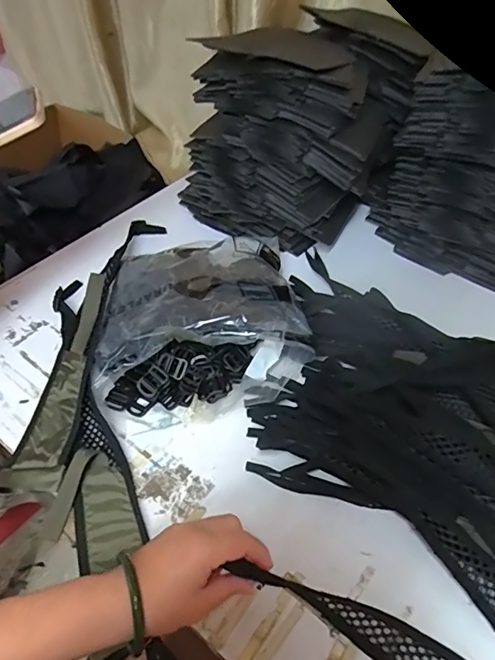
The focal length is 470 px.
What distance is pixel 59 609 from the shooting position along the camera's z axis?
34.1 centimetres

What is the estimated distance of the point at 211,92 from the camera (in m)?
0.658

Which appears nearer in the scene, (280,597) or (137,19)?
(280,597)

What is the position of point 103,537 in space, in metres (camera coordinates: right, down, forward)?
(-0.142, 0.206, 0.471)

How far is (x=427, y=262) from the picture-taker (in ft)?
2.483

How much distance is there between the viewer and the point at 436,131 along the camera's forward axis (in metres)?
0.618

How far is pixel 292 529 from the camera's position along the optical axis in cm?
48.1

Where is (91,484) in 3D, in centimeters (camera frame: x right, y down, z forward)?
(-16.4, 16.2, 50.0)

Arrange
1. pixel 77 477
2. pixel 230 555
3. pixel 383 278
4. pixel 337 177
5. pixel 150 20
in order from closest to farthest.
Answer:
1. pixel 230 555
2. pixel 77 477
3. pixel 337 177
4. pixel 383 278
5. pixel 150 20

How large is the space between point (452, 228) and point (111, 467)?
0.558 m

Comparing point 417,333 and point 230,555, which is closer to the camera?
point 230,555

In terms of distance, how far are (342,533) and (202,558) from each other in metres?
0.179

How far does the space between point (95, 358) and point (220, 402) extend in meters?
0.164

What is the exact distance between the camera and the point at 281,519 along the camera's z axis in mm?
485

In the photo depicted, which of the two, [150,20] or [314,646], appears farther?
[150,20]

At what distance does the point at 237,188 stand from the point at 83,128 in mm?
832

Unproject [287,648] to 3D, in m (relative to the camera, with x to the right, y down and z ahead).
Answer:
(0.035, 0.280, 0.417)

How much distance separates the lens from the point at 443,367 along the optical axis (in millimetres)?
529

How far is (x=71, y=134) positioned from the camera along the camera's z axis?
1.345 m

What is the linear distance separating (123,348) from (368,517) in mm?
333

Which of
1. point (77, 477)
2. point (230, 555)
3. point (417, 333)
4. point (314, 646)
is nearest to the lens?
point (230, 555)

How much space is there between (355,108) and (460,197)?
0.609 ft

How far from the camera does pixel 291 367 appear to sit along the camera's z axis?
23.97 inches
